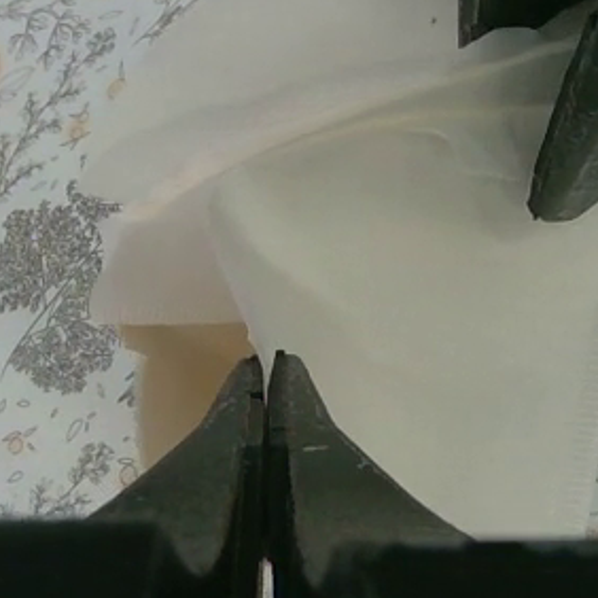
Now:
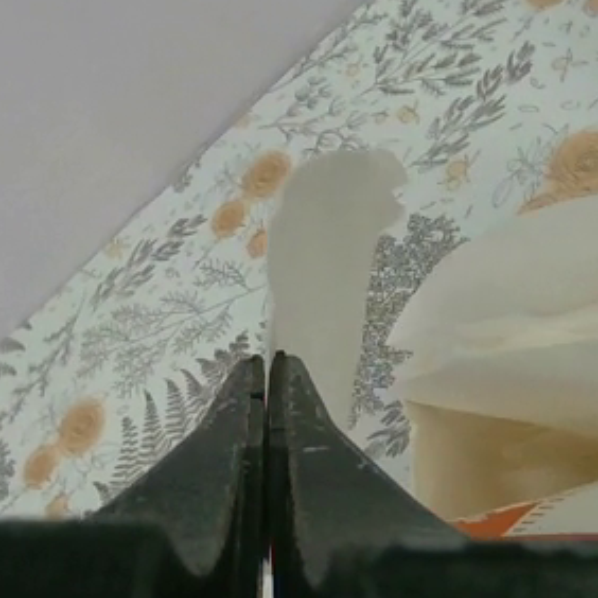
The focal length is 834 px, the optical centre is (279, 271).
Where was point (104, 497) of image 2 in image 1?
out of view
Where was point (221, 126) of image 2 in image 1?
out of view
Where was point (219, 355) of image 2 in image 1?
out of view
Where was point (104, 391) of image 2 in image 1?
out of view
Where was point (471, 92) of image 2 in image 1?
out of view
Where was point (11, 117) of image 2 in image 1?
out of view
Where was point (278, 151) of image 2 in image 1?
out of view
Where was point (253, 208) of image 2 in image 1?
out of view
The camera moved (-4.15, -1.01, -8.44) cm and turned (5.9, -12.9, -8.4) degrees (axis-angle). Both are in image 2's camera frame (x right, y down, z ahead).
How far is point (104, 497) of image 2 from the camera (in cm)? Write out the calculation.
In image 1: out of view, so can't triangulate
Depth ≈ 52.9 cm
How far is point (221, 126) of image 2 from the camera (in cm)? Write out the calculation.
In image 1: out of view, so can't triangulate
Depth ≈ 63.3 cm
